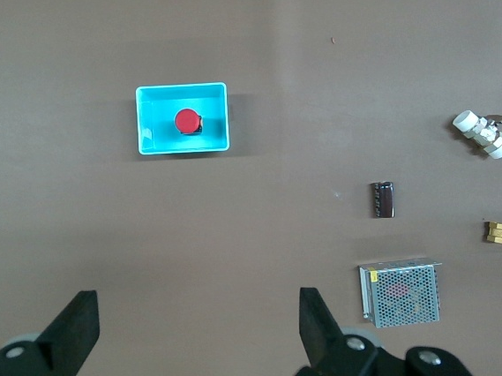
Operator: Teleop here, how wide is the red cap at (187, 120) so I can set the jaws in cm? Roughly is fine. Just the number.
Robot: 4
Operator: Report the depth value at the red cap at (187, 120). Use cm. Roughly is fine. Just the number.
Robot: 54
